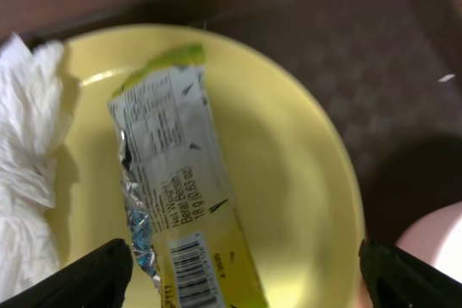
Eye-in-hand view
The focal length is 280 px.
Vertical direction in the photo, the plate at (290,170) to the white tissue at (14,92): up.
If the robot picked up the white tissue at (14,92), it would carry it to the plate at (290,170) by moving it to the right in the frame.
